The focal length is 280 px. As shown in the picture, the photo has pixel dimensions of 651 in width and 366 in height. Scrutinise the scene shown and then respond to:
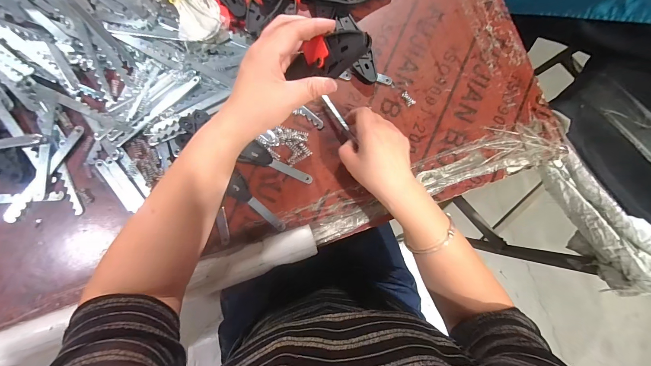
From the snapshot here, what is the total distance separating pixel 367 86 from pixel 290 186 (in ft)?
0.627

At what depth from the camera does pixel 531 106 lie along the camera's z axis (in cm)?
42.6

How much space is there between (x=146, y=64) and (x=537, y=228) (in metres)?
1.294

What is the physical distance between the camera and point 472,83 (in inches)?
16.70

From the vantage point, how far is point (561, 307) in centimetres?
107.0

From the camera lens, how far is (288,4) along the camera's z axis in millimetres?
412

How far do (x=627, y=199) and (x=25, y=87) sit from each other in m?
0.885

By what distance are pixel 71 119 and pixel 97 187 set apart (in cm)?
10.3

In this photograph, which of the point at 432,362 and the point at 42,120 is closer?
the point at 432,362

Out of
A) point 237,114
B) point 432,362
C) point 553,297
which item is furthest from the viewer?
point 553,297

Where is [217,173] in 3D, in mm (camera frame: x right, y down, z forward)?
(-108, -9, 275)

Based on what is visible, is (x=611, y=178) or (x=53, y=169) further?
(x=611, y=178)

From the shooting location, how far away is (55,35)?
0.383m

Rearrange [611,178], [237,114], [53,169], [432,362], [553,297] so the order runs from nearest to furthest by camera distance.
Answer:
1. [432,362]
2. [237,114]
3. [53,169]
4. [611,178]
5. [553,297]

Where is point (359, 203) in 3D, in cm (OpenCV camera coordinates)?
(4.9, 3.0, 39.8)

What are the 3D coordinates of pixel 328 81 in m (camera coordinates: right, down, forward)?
(0.003, -0.102, 0.278)

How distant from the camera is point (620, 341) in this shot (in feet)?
3.507

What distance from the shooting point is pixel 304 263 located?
533 millimetres

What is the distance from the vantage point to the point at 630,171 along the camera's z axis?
427mm

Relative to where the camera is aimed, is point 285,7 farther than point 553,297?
No

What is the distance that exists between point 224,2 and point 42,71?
0.864ft

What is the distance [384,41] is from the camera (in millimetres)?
427

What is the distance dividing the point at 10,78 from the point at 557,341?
1676 mm
